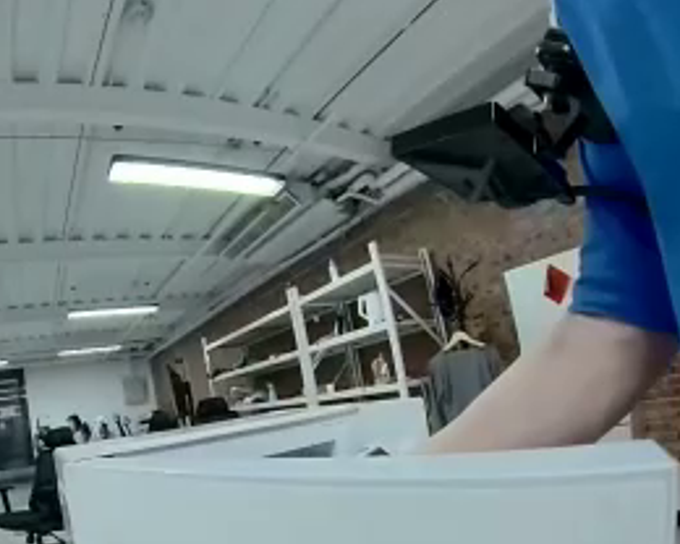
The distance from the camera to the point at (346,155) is 3.10 meters.
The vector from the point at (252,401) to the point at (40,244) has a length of 2.74 meters.
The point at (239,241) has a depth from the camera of 3.96 meters.
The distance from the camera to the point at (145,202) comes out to 3.17 meters.
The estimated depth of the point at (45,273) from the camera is 3.42 meters.
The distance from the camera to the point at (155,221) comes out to 3.50 meters.
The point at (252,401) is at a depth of 4.09 meters.
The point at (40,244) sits 3.01 meters from the camera.
